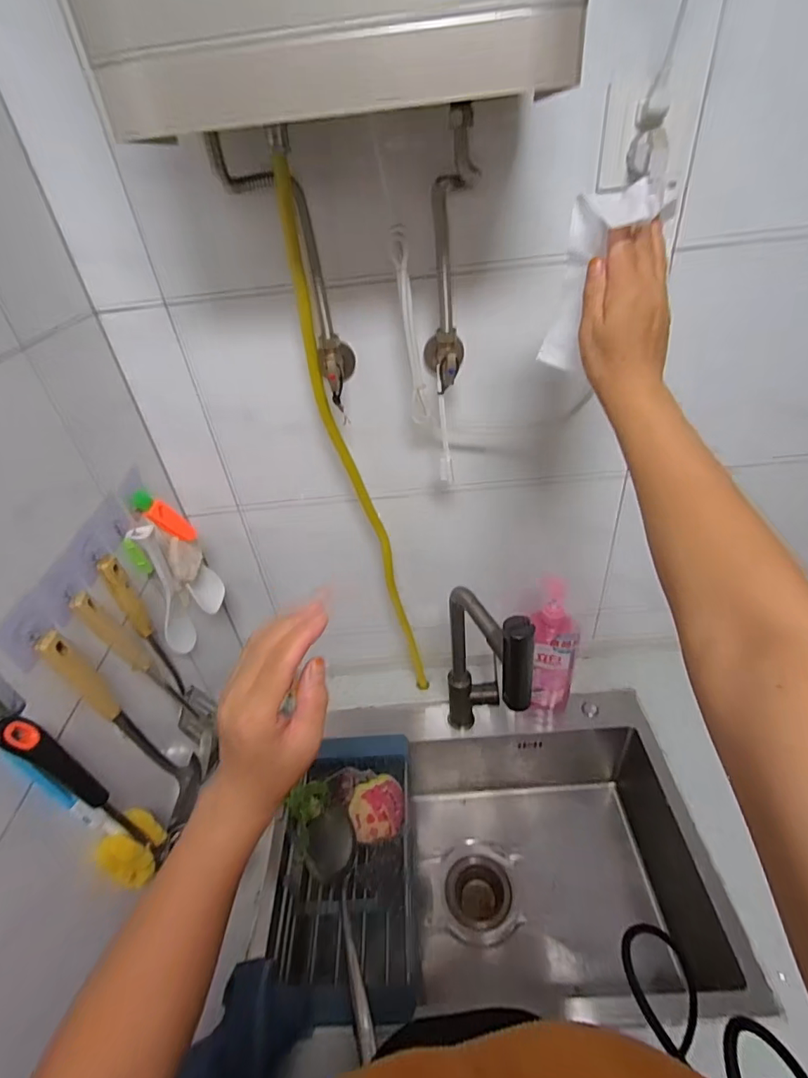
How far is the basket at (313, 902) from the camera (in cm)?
78.2
